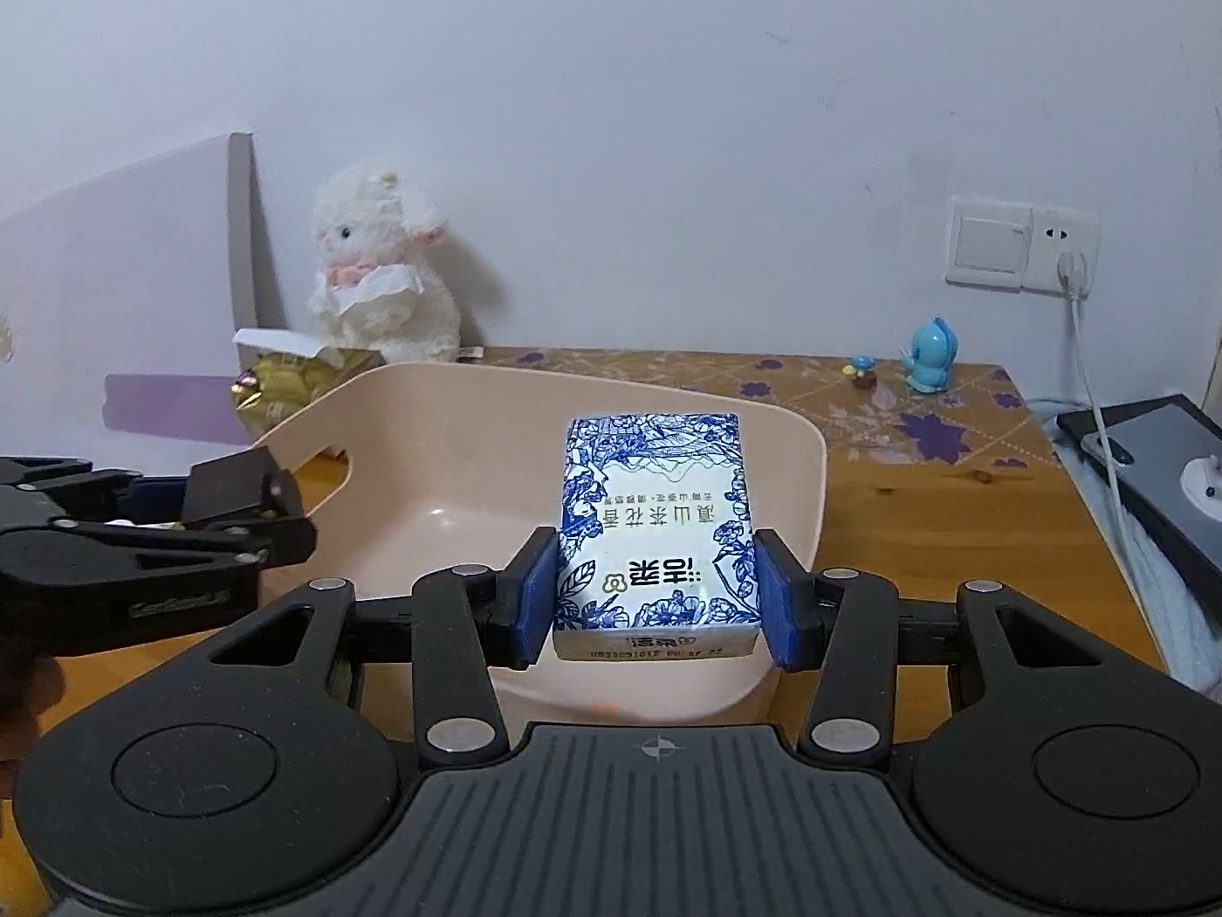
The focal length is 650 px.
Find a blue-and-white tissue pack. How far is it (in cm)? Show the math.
Pixel: (657, 525)
Edges: (559, 539), (751, 534)
Span in the image = √((751 - 559)² + (539 - 534)²) = 192 px
Actual span ≈ 4.1 cm
Depth = focal length · actual span / span in the image = 650 · 4.1 / 192 = 13.9 cm
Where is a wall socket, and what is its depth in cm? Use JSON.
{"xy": [1024, 245], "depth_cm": 58.0}
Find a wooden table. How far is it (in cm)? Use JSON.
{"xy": [941, 507], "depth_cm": 44.1}
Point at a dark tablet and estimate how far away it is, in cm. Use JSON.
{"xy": [1185, 481], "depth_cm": 47.6}
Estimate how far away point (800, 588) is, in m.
0.11
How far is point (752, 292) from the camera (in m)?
0.66
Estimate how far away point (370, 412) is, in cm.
40.4
